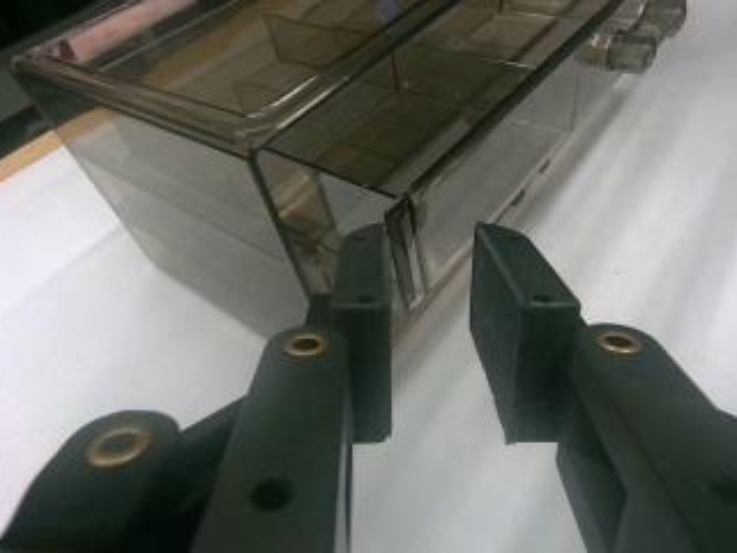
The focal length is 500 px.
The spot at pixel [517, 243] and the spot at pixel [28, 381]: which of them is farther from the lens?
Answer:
The spot at pixel [28, 381]
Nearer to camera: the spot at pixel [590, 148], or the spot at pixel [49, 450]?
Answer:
The spot at pixel [49, 450]
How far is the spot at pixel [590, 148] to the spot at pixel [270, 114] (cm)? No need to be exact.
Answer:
19 cm
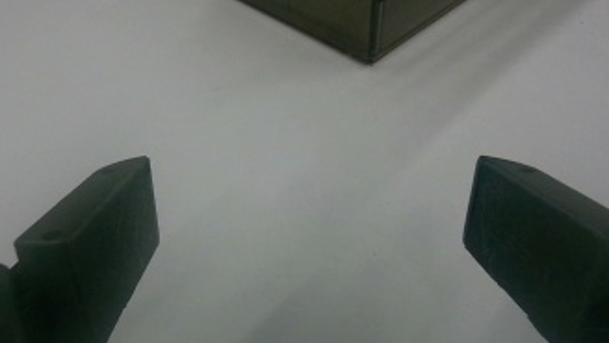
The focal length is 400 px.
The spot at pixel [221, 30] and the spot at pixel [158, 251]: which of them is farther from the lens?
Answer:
The spot at pixel [221, 30]
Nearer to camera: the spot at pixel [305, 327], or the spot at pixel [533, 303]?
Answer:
The spot at pixel [533, 303]
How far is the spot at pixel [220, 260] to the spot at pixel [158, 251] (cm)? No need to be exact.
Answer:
2 cm
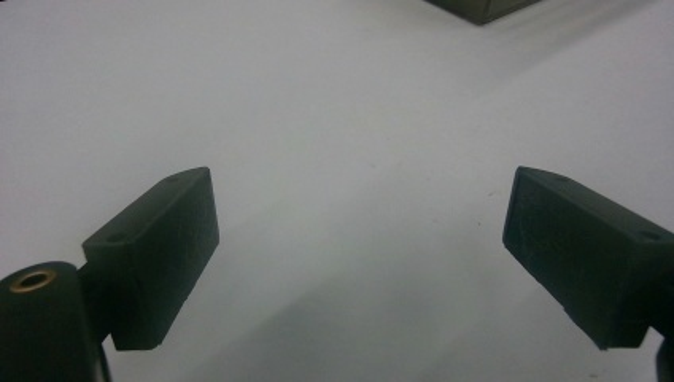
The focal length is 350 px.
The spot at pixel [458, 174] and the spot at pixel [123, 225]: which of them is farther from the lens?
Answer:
The spot at pixel [458, 174]
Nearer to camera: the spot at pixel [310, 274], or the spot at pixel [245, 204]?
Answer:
The spot at pixel [310, 274]
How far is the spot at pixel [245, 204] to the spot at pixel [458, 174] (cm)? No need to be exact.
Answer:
9 cm
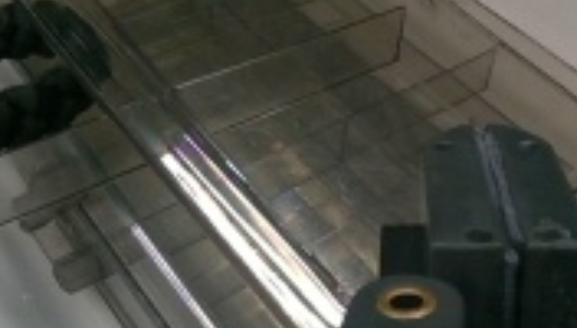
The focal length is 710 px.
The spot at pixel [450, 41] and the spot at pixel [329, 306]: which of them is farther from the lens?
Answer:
The spot at pixel [450, 41]
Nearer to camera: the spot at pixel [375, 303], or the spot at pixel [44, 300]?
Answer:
The spot at pixel [375, 303]
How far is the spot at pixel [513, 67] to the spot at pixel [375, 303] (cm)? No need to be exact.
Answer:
16 cm
